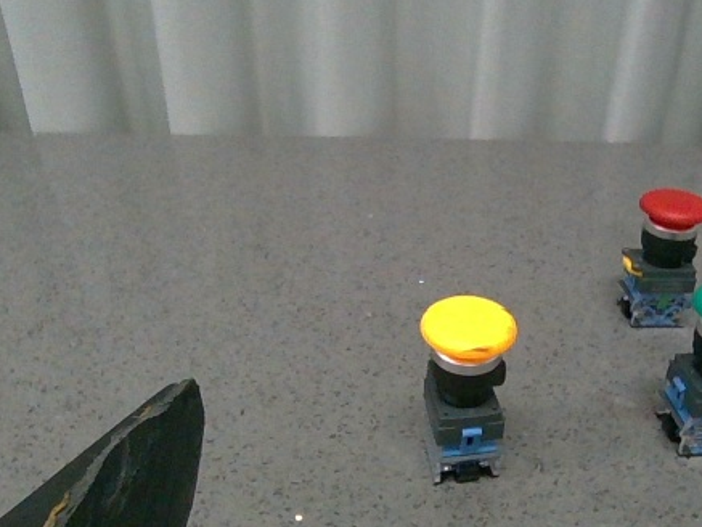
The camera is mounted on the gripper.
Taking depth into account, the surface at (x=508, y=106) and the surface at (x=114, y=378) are 0.48 metres apart.
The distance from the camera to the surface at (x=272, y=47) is 0.66 metres.
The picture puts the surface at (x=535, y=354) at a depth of 0.35 metres.
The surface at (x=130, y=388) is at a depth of 0.34 metres.
